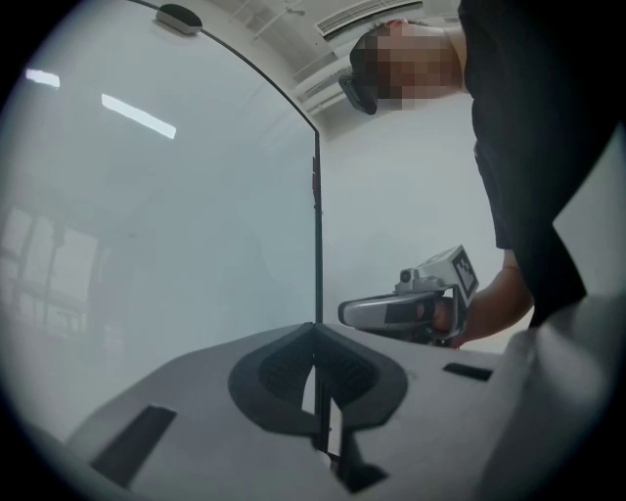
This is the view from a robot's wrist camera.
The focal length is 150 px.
Question: Okay, the spot at (x=430, y=223) versus the spot at (x=290, y=146): which one's closer to the camera? Tell me briefly.
Answer: The nearer one is the spot at (x=290, y=146).

Question: Which has the larger depth value, the spot at (x=223, y=312) or the spot at (x=290, y=178)? Tell me briefly.
Answer: That's the spot at (x=290, y=178).

Question: What's the spatial distance between the spot at (x=430, y=223) and the spot at (x=285, y=266)? Tell me briefly.
Answer: 82.5 centimetres

Question: Which one's nearer, the spot at (x=198, y=190) or the spot at (x=441, y=203)? Tell me briefly.
Answer: The spot at (x=198, y=190), I think.

Question: Camera distance of the spot at (x=285, y=266)? Tell me briefly.
Answer: It's about 23.9 centimetres away.

Question: What distance separates the spot at (x=290, y=178) from the spot at (x=223, y=312)? Tell me briefly.
Answer: Just about 26.9 centimetres.

